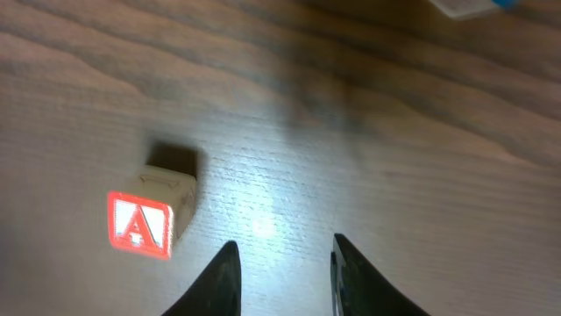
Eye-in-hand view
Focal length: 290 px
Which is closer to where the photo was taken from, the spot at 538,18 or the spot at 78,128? spot at 538,18
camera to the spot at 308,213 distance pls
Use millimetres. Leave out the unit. 151
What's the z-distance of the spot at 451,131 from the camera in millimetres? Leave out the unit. 129
